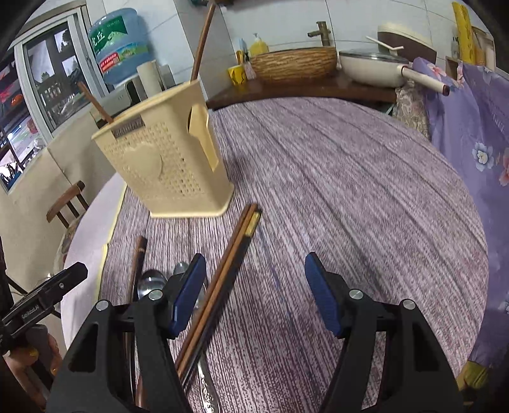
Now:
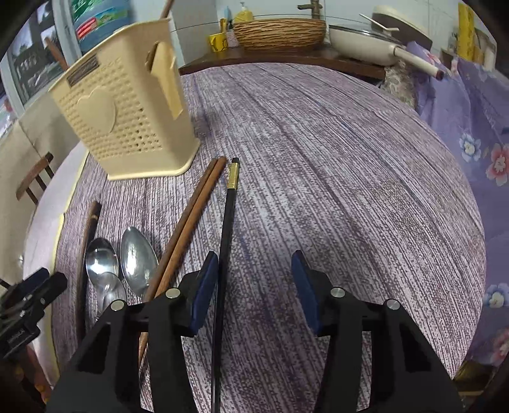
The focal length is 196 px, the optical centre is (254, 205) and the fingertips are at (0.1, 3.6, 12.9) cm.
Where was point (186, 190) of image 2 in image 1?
[225, 230]
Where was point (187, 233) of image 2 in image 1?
[228, 266]
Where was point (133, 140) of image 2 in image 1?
[178, 187]
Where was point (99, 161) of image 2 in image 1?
[142, 200]
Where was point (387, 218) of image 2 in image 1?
[391, 247]
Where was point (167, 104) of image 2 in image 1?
[206, 159]
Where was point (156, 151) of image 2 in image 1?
[199, 197]
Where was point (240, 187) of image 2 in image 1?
[271, 228]
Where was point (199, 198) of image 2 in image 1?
[237, 237]
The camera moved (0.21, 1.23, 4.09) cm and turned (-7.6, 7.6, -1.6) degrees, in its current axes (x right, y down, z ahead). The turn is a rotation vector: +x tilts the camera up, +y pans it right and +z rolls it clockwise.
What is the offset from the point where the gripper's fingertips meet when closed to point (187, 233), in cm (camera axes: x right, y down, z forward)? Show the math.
In image 1: (228, 266)
Lens distortion: too large to triangulate
Estimated depth: about 14.2 cm
Right of the camera: about -5.1 cm
Down from the camera: about 2.1 cm
From the fingertips = (right, down, depth) - fingertips = (-5.1, 2.1, 14.2) - (0.1, 3.6, 12.9) = (-5.2, -1.5, 1.3) cm
Would the fingertips close on that exact spot? no
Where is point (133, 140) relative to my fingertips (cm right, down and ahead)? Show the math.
In image 1: (178, 187)
Lens distortion: too large to triangulate
Estimated depth: about 15.8 cm
Right of the camera: about -11.8 cm
Down from the camera: about -6.4 cm
From the fingertips = (right, down, depth) - fingertips = (-11.8, -6.4, 15.8) - (0.1, 3.6, 12.9) = (-11.9, -10.0, 2.9) cm
Would the fingertips close on that exact spot? no
